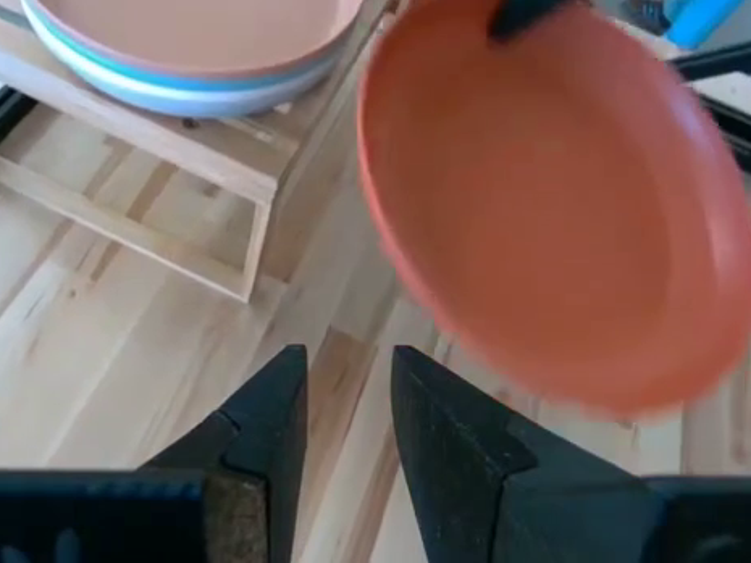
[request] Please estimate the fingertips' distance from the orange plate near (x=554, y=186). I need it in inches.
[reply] Around 7.3 inches, I'd say.
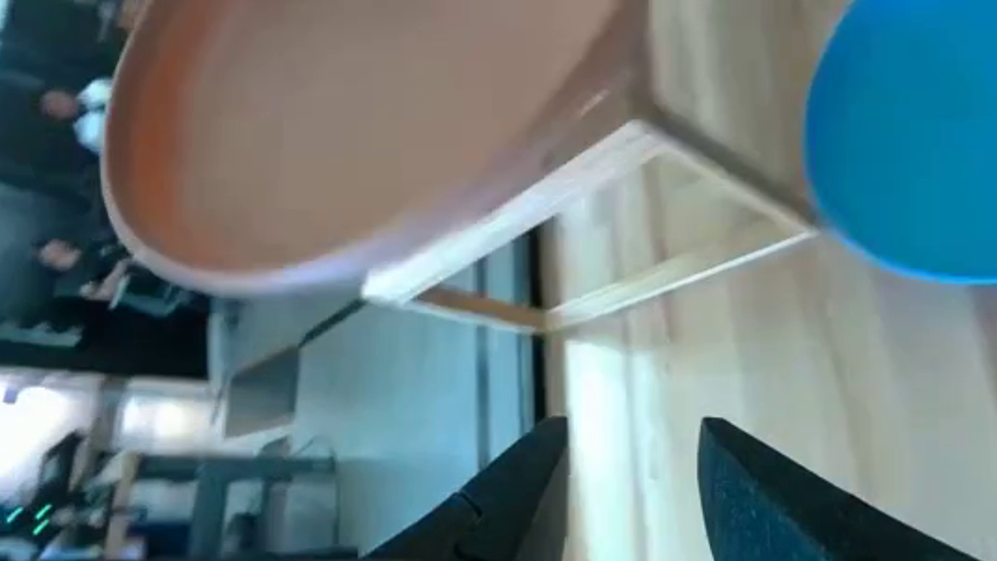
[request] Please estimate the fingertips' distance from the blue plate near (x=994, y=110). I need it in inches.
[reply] Around 11.9 inches, I'd say.
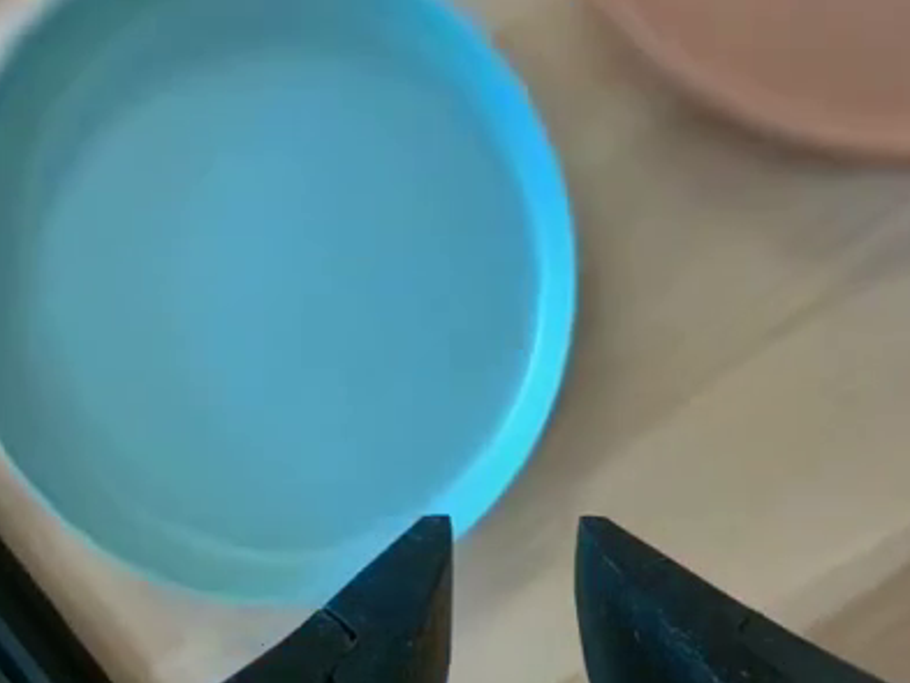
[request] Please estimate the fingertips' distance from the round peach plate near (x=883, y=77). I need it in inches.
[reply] Around 6.6 inches, I'd say.
